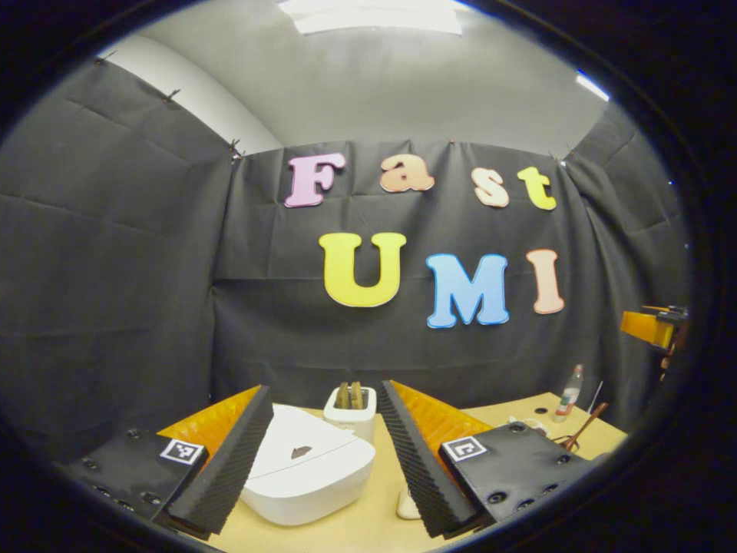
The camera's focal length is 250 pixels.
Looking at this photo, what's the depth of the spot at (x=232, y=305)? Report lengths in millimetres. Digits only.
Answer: 989
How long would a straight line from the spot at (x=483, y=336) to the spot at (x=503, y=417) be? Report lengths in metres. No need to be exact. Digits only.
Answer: 0.39
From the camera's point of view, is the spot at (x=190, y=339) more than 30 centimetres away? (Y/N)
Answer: Y
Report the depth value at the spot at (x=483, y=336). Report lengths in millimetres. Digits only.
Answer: 885
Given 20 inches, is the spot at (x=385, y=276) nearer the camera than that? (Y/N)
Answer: N
